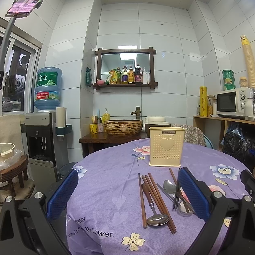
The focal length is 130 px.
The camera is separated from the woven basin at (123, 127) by 106.9 centimetres.
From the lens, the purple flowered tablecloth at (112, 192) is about 30.9 centimetres away.
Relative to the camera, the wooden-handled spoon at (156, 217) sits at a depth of 20.1 centimetres.
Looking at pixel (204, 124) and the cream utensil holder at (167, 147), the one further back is pixel (204, 124).
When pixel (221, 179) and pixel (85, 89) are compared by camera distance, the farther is pixel (85, 89).
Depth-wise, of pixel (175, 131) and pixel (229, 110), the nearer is pixel (175, 131).
